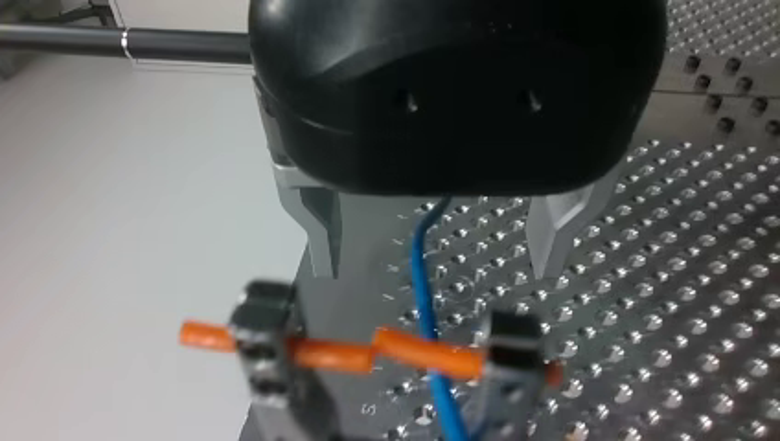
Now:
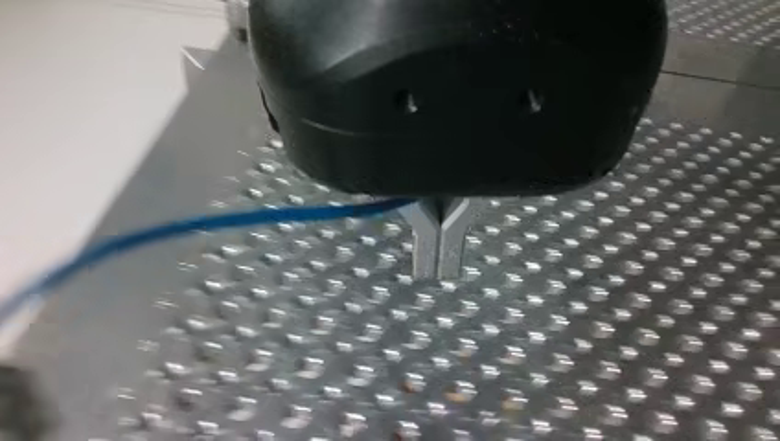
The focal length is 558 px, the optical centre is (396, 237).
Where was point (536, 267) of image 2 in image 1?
[716, 311]
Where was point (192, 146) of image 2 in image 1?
[356, 214]
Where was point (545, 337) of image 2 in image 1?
[745, 383]
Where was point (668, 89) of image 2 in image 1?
out of view
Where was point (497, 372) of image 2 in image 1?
[706, 422]
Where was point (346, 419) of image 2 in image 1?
out of view
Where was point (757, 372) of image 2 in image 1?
out of view
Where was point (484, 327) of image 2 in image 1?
[681, 377]
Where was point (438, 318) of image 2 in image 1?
[632, 370]
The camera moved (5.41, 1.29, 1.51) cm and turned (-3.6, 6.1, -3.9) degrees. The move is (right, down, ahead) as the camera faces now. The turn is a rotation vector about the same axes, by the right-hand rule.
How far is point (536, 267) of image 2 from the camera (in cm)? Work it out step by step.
In image 1: (716, 311)
Lens distortion: small
Corrected for the turn = (716, 311) rotated by (3.6, -6.1, 3.9) degrees = (635, 291)
Disparity in x = 635 - 536 = 99 px
Pixels from centre = 635 - 396 = 239 px
Depth = (focal length · move right - pixels from centre · move ahead) / disparity = (558 · 5.41 - 239 · 1.51) / 99 = (3018.78 - 360.89) / 99 = 2657.89 / 99 = 26.8 cm
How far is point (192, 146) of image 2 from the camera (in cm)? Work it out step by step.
In image 1: (356, 214)
Lens distortion: small
Corrected for the turn = (356, 214) rotated by (3.6, -6.1, 3.9) degrees = (298, 173)
Disparity in x = 298 - 192 = 106 px
Pixels from centre = 298 - 396 = -98 px
Depth = (focal length · move right - pixels from centre · move ahead) / disparity = (558 · 5.41 - (-98) · 1.51) / 106 = (3018.78 - (-147.98)) / 106 = 3166.76 / 106 = 29.9 cm
